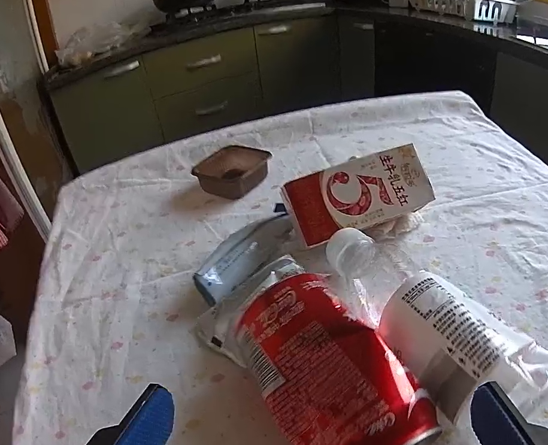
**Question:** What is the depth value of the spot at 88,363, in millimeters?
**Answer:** That's 240 millimeters.

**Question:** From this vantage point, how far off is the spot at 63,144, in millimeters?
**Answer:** 1353 millimeters from the camera.

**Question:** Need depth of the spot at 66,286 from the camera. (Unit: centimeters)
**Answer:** Depth: 31.2 centimeters.

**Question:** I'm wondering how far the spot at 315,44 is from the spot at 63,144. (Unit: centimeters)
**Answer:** It comes to 115.2 centimeters.

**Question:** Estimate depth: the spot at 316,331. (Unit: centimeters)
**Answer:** Looks like 17.0 centimeters.

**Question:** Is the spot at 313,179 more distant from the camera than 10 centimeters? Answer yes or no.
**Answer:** Yes

